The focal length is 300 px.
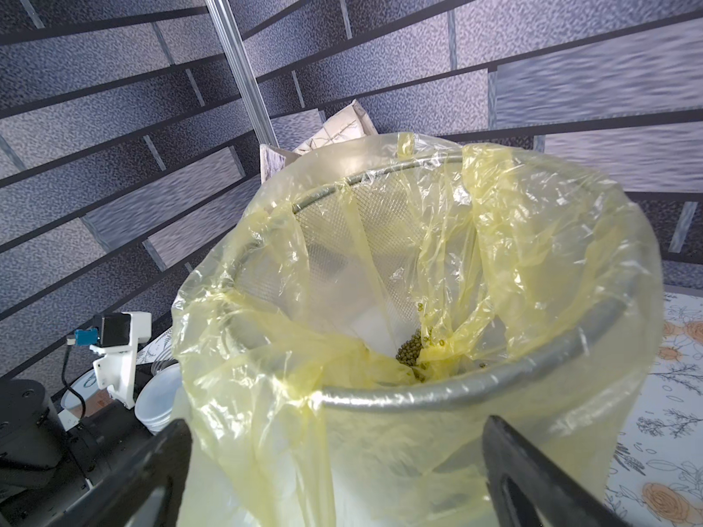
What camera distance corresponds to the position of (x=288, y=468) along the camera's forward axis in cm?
11.1

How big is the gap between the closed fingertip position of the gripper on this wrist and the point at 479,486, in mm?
67

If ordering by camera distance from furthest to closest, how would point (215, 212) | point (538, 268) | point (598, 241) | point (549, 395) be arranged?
point (215, 212) > point (538, 268) > point (598, 241) > point (549, 395)

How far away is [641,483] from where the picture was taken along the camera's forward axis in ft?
0.929

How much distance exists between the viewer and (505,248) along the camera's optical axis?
234 millimetres

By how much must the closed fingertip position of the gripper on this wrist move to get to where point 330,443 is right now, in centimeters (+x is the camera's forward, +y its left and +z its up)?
(1.8, 0.3, -1.3)

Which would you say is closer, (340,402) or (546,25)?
(340,402)

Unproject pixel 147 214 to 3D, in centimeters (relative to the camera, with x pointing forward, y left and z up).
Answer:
(63.0, 45.8, 10.2)

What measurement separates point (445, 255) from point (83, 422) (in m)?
0.366

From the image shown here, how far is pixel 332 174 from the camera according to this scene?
0.287m

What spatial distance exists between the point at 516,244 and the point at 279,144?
738 millimetres

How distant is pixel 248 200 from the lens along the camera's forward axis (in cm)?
82.3

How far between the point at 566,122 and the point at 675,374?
1.052 feet

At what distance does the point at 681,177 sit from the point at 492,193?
1.172 ft

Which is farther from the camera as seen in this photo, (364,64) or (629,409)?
(364,64)

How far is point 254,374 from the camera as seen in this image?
0.397 ft

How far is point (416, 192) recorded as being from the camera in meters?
0.290

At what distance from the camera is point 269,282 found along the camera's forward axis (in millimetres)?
227

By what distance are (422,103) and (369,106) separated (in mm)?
112

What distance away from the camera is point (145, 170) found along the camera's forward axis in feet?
2.005

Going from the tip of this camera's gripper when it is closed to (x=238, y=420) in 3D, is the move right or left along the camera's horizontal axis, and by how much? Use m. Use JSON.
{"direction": "left", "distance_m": 0.040}

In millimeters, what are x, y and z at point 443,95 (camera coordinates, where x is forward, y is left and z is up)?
(514, -154, 266)

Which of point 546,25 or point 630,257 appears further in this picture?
point 546,25

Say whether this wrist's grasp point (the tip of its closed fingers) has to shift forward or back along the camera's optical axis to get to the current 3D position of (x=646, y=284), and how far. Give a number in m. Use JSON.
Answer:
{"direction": "forward", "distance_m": 0.022}

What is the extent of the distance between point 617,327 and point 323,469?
11.5cm

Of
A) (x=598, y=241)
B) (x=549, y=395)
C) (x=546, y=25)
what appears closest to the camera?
(x=549, y=395)

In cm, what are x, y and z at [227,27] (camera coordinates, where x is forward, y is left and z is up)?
(67.1, 29.1, 51.3)
